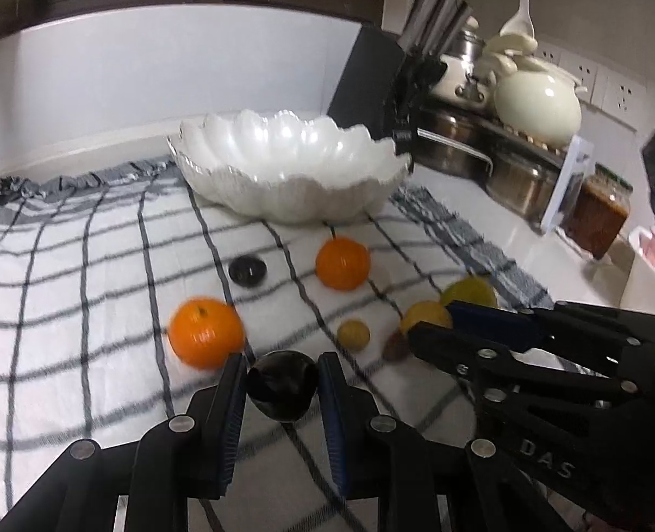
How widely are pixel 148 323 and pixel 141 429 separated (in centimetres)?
8.4

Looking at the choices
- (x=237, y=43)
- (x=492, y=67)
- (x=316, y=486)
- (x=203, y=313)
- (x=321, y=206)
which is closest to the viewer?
(x=316, y=486)

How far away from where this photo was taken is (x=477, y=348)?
0.414 feet

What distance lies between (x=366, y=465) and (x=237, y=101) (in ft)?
1.802

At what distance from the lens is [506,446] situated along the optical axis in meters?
0.075

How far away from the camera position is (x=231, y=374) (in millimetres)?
100

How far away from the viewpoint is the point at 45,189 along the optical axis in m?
0.326

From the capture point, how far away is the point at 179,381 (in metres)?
0.178

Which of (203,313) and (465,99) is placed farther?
(465,99)

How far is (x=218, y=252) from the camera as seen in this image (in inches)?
11.35

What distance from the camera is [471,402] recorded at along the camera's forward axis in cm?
20.1

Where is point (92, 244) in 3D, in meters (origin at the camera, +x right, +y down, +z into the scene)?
(-0.227, -0.023, 0.267)

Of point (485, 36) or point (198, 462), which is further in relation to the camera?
point (485, 36)

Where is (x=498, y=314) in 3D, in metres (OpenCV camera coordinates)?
(0.088, 0.024, 0.153)

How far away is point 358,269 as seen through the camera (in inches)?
10.33

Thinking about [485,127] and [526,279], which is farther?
[485,127]

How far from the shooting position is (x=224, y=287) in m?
0.252

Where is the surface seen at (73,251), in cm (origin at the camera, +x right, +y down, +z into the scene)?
(-24.2, -1.6, 25.4)

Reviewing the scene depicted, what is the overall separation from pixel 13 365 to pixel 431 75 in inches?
22.33

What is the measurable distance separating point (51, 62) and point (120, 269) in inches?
13.46

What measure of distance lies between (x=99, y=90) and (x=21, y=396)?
41.7 centimetres

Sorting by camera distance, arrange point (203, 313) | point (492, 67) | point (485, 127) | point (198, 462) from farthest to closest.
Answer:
point (485, 127)
point (492, 67)
point (203, 313)
point (198, 462)

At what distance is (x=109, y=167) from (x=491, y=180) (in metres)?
0.624
